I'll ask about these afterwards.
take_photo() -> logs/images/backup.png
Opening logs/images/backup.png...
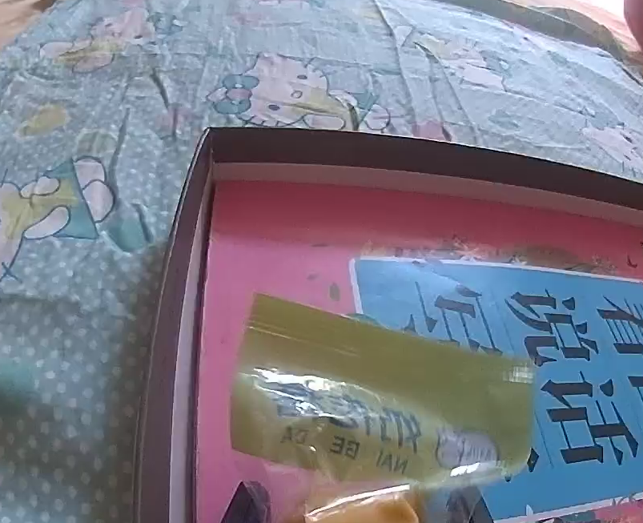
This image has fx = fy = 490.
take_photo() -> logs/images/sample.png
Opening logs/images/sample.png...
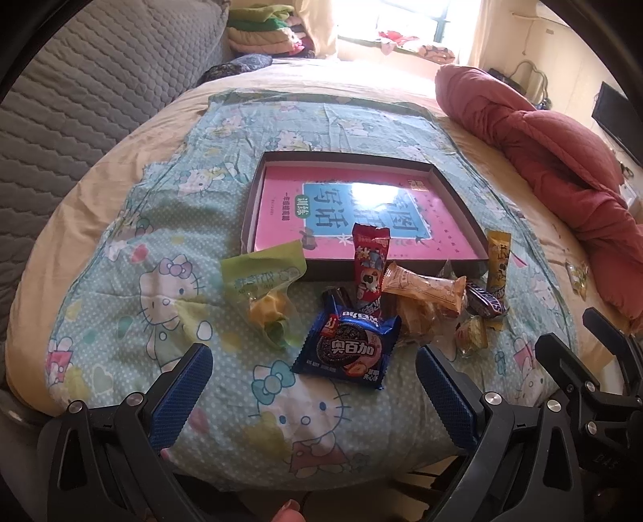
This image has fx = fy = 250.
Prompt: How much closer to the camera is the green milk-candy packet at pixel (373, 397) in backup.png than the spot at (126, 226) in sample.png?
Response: 16.9 cm

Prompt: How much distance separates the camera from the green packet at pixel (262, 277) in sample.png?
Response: 21.9 cm

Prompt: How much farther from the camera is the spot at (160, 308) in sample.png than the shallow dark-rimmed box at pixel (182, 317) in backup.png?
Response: 5.7 cm

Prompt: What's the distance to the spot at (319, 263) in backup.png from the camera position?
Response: 20.0 cm

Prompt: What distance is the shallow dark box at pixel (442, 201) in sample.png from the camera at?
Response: 36.4 cm

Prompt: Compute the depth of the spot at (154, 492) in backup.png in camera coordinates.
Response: 10.5 cm

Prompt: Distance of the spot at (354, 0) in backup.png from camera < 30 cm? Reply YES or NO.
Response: NO

